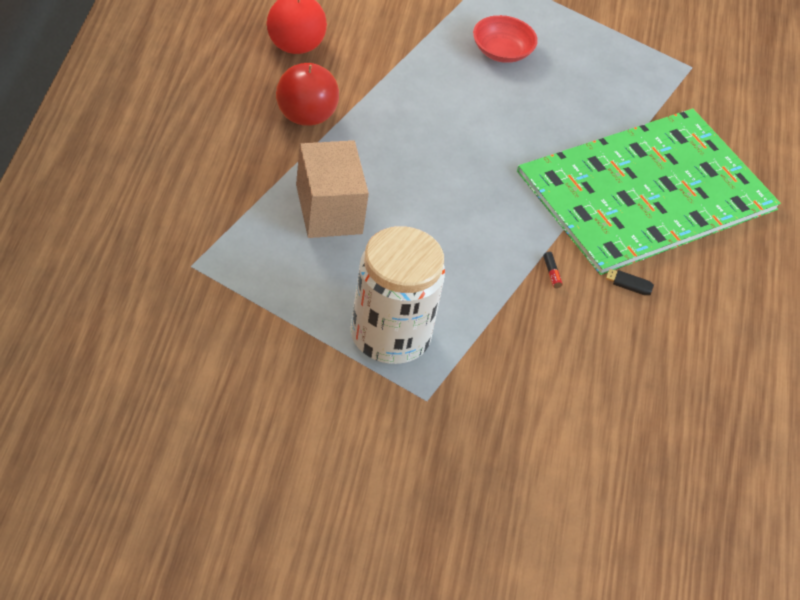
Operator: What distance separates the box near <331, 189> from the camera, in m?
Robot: 1.58 m or so.
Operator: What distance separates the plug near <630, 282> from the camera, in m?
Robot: 1.62 m or so.
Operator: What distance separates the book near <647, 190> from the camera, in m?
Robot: 1.72 m or so.
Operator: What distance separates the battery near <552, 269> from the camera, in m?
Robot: 1.62 m or so.
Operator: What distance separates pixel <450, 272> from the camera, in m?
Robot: 1.62 m or so.
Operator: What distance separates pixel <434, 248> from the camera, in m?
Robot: 1.47 m or so.
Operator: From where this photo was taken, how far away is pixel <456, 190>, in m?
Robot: Somewhere near 1.70 m.
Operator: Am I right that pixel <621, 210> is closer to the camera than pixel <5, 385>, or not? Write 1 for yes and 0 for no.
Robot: 0
